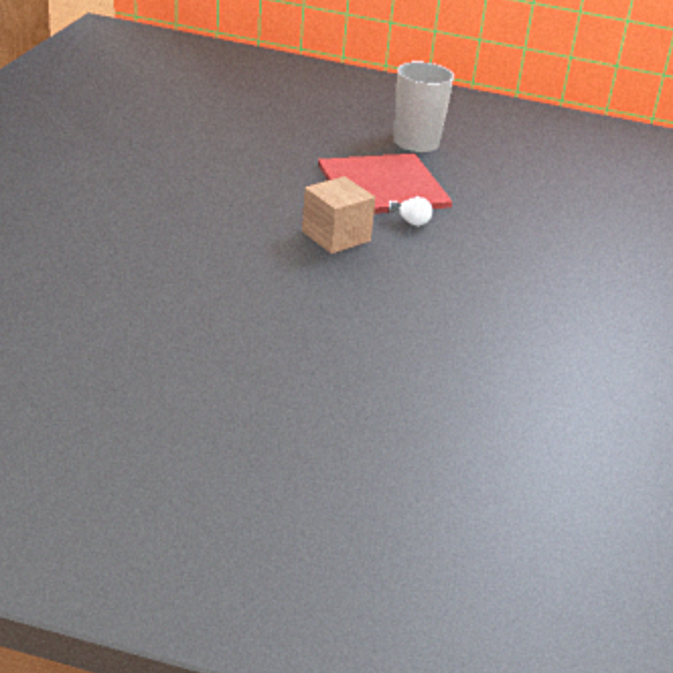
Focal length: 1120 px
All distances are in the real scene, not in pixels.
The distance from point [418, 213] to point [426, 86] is 6.9 inches.
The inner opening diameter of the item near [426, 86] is 2.2 inches.
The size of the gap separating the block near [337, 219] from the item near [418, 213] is 1.4 inches.
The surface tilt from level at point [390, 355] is 0°.
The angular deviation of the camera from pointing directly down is 55°.
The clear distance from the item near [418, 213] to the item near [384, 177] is 0.3 inches.
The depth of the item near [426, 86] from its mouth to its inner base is 2.8 inches.
